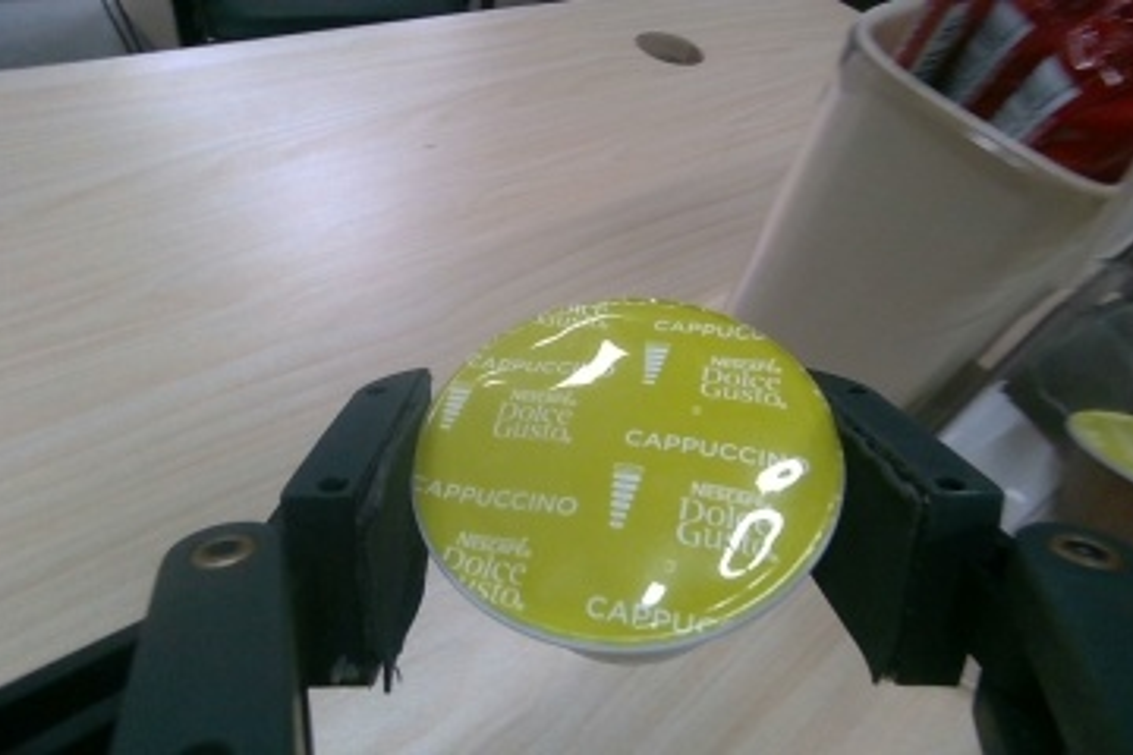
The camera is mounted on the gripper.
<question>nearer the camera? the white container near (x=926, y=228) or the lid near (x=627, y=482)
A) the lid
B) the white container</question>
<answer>A) the lid</answer>
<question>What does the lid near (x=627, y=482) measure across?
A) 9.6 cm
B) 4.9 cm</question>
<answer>B) 4.9 cm</answer>
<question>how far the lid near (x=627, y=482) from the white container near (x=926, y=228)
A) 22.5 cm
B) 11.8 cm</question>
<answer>B) 11.8 cm</answer>
